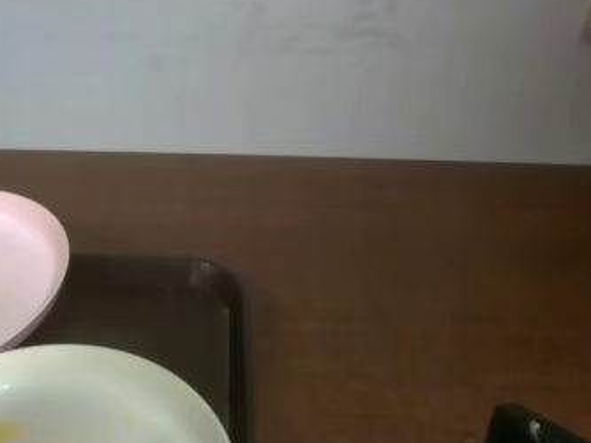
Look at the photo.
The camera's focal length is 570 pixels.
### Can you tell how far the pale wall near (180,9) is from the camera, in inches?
21.3 inches

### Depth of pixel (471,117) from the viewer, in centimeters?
62.4 centimeters

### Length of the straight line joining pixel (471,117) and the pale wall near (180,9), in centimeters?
31.7 centimeters

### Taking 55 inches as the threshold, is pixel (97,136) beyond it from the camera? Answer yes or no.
no

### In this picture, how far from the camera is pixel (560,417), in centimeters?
33.4 centimeters

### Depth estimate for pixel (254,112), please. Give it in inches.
23.6 inches

